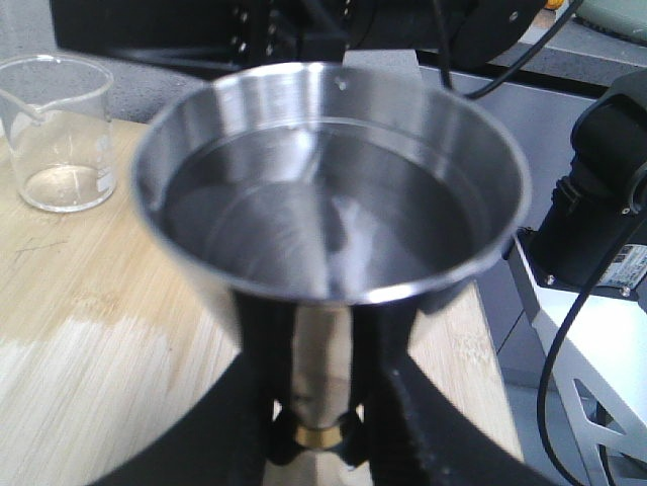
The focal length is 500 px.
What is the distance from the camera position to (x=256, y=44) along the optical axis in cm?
19.8

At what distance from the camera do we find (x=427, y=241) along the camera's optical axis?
0.100 metres

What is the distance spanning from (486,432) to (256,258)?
13.7cm

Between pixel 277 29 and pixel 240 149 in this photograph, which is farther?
pixel 277 29

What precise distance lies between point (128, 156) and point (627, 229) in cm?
36.6

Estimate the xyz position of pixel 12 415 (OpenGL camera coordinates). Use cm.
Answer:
(-10.1, -6.3, -16.3)

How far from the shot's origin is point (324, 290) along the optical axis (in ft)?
0.319

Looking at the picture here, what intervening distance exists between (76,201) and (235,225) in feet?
0.607

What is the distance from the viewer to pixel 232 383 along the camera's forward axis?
87 millimetres

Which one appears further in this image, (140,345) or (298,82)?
(140,345)

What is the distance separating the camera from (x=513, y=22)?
303mm

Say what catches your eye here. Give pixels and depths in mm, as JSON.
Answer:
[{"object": "wide cup", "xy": [334, 191], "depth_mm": 108}]

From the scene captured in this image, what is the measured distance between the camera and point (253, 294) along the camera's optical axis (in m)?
0.056

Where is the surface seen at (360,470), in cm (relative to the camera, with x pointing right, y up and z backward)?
(1.2, -8.2, -16.6)

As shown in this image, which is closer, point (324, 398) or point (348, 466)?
point (324, 398)

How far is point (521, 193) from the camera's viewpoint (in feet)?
0.257

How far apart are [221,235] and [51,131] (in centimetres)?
16.4

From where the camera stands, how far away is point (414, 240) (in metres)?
0.102
